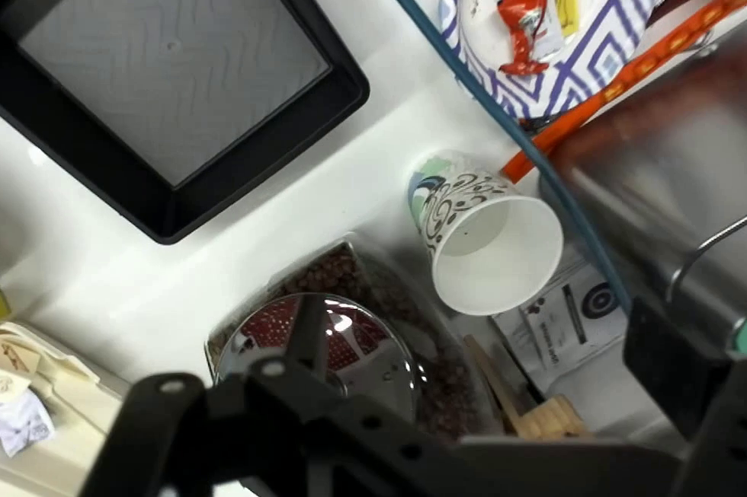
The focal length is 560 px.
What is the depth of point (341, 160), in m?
0.416
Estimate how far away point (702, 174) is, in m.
0.366
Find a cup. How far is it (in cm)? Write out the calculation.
Position in the image: (489, 227)
Edges: (465, 155), (514, 307)
Span in the image = √((514 - 465)² + (307 - 155)²) = 160 px
Actual span ≈ 11.8 cm
Depth = focal length × actual span / span in the image = 560 × 11.8 / 160 = 41.3 cm
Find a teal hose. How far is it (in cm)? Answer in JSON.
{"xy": [445, 55], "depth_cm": 34.3}
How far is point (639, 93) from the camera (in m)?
0.442
